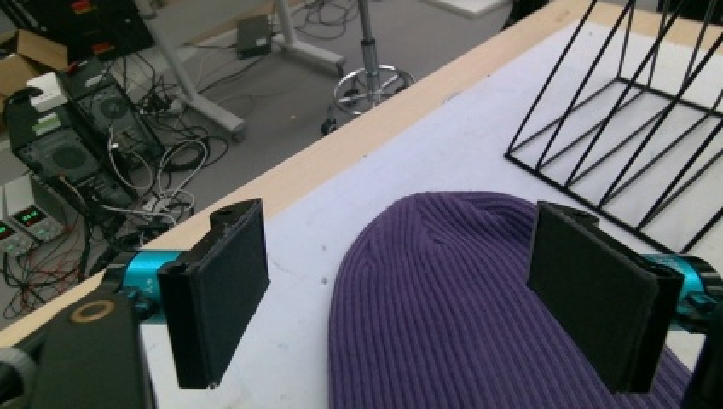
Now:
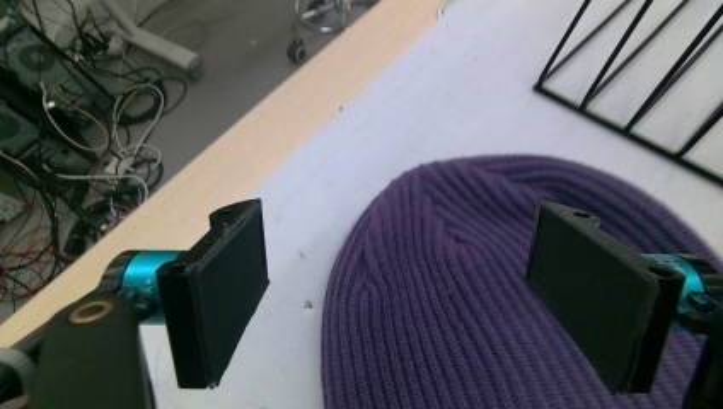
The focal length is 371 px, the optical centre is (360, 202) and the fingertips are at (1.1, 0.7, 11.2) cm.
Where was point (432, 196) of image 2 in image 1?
[421, 213]
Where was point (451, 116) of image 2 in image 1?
[443, 168]
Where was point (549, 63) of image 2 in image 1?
[516, 140]
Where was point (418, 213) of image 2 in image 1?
[410, 222]
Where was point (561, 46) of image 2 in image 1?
[521, 130]
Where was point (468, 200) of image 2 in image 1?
[446, 217]
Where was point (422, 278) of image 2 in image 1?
[408, 263]
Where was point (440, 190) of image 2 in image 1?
[428, 209]
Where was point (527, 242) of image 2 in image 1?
[484, 248]
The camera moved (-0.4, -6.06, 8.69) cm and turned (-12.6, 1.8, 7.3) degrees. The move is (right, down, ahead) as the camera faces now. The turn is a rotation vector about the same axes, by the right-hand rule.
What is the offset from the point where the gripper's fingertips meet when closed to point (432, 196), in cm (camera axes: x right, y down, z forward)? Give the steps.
Same point in image 1: (421, 213)
Lens distortion: small
Without the rotation = (421, 213) rotated by (12.6, -1.8, -7.3) degrees = (406, 124)
Disparity in y = 124 - 196 = -72 px
Pixels from centre = 124 - 202 = -78 px
Depth = (focal length · move down - pixels from centre · move ahead) / disparity = (371 · (-6.06) - (-78) · 8.69) / (-72) = (-2248.26 - (-677.82)) / (-72) = -1570.44 / (-72) = 21.8 cm
Right of the camera = (x - centre x) · depth / focal length = (432 - 360) · 21.8 / 371 = 4.2 cm
Down from the camera = (y - centre y) · depth / focal length = (196 - 202) · 21.8 / 371 = -0.4 cm
From the fingertips = (right, down, depth) - fingertips = (4.2, -0.4, 21.8) - (1.1, 0.7, 11.2) = (3.1, -1.1, 10.6) cm
Between the fingers? no
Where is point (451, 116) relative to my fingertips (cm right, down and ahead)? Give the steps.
Same point in image 1: (443, 168)
Lens distortion: small
Without the rotation = (443, 168) rotated by (12.6, -1.8, -7.3) degrees = (424, 73)
Disparity in y = 73 - 116 = -43 px
Pixels from centre = 73 - 202 = -129 px
Depth = (focal length · move down - pixels from centre · move ahead) / disparity = (371 · (-6.06) - (-129) · 8.69) / (-43) = (-2248.26 - (-1121.01)) / (-43) = -1127.25 / (-43) = 26.2 cm
Right of the camera = (x - centre x) · depth / focal length = (451 - 360) · 26.2 / 371 = 6.4 cm
Down from the camera = (y - centre y) · depth / focal length = (116 - 202) · 26.2 / 371 = -6.1 cm
From the fingertips = (right, down, depth) - fingertips = (6.4, -6.1, 26.2) - (1.1, 0.7, 11.2) = (5.3, -6.8, 15.0) cm
Between the fingers? no
